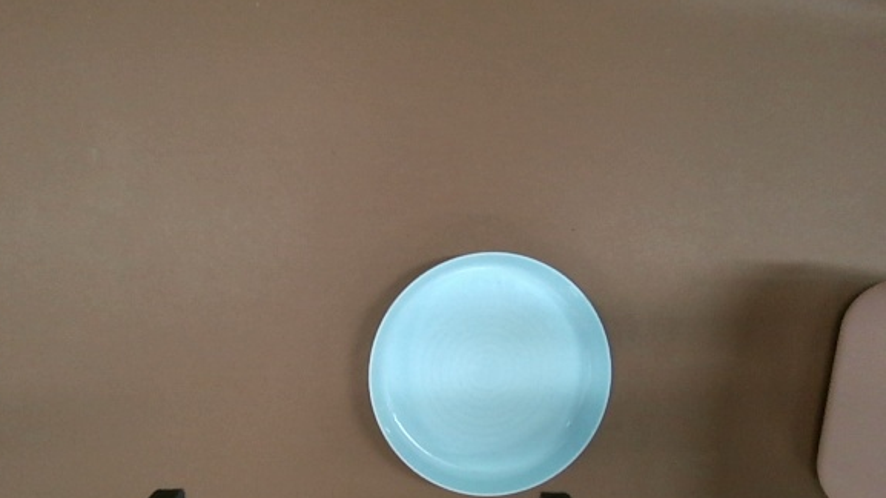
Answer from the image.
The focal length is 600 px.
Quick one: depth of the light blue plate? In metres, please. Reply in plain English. Approximately 0.464m.
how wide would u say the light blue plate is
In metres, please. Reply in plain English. The light blue plate: about 0.187m.
